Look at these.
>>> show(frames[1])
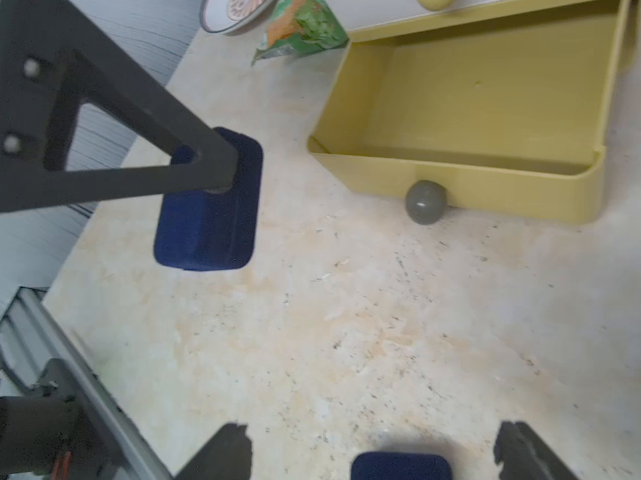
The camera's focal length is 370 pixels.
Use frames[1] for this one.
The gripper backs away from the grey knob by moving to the left.
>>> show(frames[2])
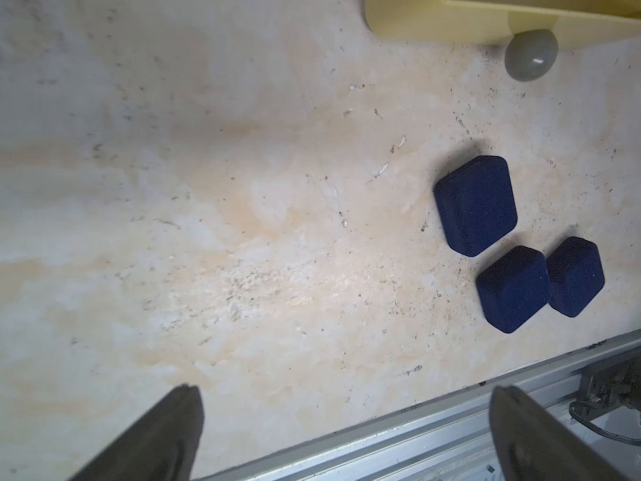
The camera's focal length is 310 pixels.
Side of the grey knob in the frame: right.
